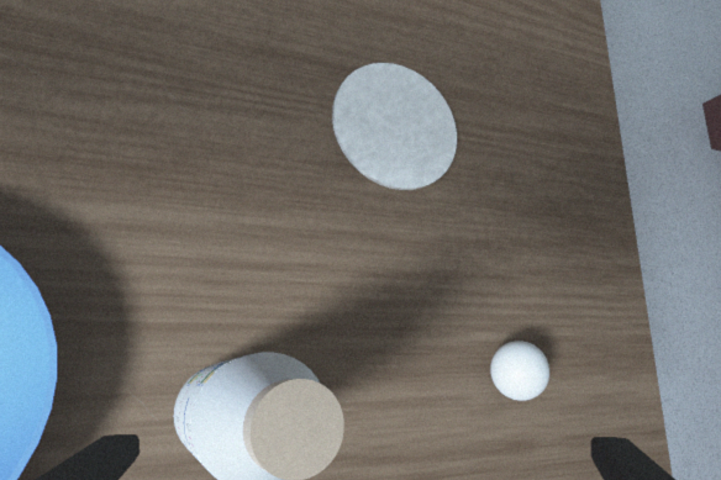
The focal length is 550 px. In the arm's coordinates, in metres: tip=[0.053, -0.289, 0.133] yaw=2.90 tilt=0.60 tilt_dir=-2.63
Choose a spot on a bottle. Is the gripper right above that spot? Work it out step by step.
Bottle: pixel (274, 422)
Where the gripper would land if lowered straight down: (277, 424)
Gap right in the picture ≈ -0.001 m
Gap up in the picture ≈ 0.001 m
Picture right, in the arm's axes = (cos(yaw), sin(yaw)) = (cos(2.90), sin(2.90)) = (-0.971, 0.239)
Picture up, in the arm's axes = (-sin(yaw), cos(yaw)) = (-0.239, -0.971)
Move = gap right * picture right + gap up * picture up = -0.001 * (-0.971, 0.239) + 0.001 * (-0.239, -0.971) = (0.001, -0.001) m
New position = tip + move = (0.053, -0.289) + (0.001, -0.001) = (0.054, -0.290) m
Length of the move = sqrt(0.001^2 + (-0.001)^2) = 0.001 m
Lined up (within 0.02 m)? 0.001 < 0.02, so yes
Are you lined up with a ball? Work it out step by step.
Ball: pixel (520, 370)
Where the gripper would land if lowered straight down: (277, 424)
Gap right in the picture ≈ 0.189 m
Gap up in the picture ≈ 0.023 m
Picture right, in the arm's axes = (cos(yaw), sin(yaw)) = (cos(2.90), sin(2.90)) = (-0.971, 0.239)
Picture up, in the arm's axes = (-sin(yaw), cos(yaw)) = (-0.239, -0.971)
Move = gap right * picture right + gap up * picture up = 0.189 * (-0.971, 0.239) + 0.023 * (-0.239, -0.971) = (-0.189, 0.023) m
New position = tip + move = (0.053, -0.289) + (-0.189, 0.023) = (-0.136, -0.266) m
Length of the move = sqrt((-0.189)^2 + 0.023^2) = 0.190 m
Lined up (within 0.02 m)? 0.190 >= 0.02, so no
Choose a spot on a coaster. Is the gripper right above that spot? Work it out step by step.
Coaster: pixel (394, 126)
Where the gripper would land if lowered straight down: (277, 424)
Gap right in the picture ≈ 0.111 m
Gap up in the picture ≈ 0.198 m
Picture right, in the arm's axes = (cos(yaw), sin(yaw)) = (cos(2.90), sin(2.90)) = (-0.971, 0.239)
Picture up, in the arm's axes = (-sin(yaw), cos(yaw)) = (-0.239, -0.971)
Move = gap right * picture right + gap up * picture up = 0.111 * (-0.971, 0.239) + 0.198 * (-0.239, -0.971) = (-0.155, -0.166) m
New position = tip + move = (0.053, -0.289) + (-0.155, -0.166) = (-0.102, -0.455) m
Length of the move = sqrt((-0.155)^2 + (-0.166)^2) = 0.227 m
Lined up (within 0.02 m)? 0.227 >= 0.02, so no
